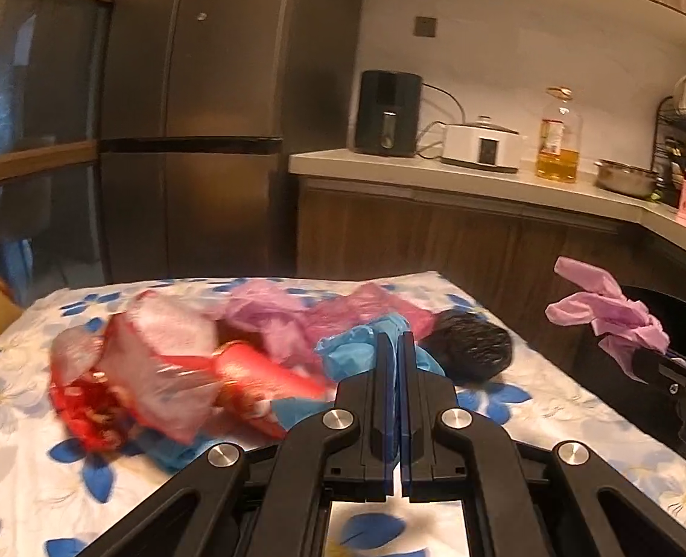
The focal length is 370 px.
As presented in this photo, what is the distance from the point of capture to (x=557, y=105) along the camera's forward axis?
1.015 metres

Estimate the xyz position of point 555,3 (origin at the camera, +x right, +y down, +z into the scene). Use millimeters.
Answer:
(792, -1076, 984)

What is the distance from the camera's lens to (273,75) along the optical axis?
791 millimetres

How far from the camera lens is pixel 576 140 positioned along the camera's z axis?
3.417 feet

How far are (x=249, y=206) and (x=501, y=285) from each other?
70.3 centimetres

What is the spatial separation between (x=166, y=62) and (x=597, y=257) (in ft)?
4.367

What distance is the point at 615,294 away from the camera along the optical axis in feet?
0.587

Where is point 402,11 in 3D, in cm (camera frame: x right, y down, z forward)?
(20.2, -106.8, 120.9)

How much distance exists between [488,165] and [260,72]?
71.8 centimetres

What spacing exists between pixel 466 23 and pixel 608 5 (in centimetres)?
58.6

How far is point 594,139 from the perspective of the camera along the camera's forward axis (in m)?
1.168

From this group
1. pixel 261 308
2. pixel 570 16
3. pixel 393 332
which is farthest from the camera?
pixel 570 16

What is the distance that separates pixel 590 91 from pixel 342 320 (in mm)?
1451

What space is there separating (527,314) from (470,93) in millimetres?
878

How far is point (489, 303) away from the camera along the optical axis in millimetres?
978

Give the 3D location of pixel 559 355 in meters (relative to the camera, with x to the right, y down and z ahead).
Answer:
(0.647, 0.246, 0.979)

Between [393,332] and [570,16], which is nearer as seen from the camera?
[393,332]

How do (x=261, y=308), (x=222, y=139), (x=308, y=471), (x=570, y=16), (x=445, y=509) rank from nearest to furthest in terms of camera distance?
(x=308, y=471) → (x=445, y=509) → (x=261, y=308) → (x=222, y=139) → (x=570, y=16)

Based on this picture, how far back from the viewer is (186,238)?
102.3 centimetres

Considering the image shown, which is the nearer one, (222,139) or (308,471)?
(308,471)

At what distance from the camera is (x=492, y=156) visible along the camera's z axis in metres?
1.040

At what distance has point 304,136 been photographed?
1.036 meters

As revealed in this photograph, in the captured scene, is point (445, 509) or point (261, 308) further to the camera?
point (261, 308)
